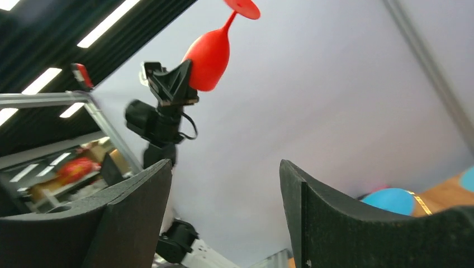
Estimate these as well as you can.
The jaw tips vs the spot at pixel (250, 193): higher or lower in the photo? higher
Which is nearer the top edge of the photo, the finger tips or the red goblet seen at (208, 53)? the red goblet seen at (208, 53)
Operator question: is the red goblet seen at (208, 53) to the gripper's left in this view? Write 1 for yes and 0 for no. 1
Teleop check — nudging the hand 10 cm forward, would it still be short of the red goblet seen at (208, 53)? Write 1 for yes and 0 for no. 1
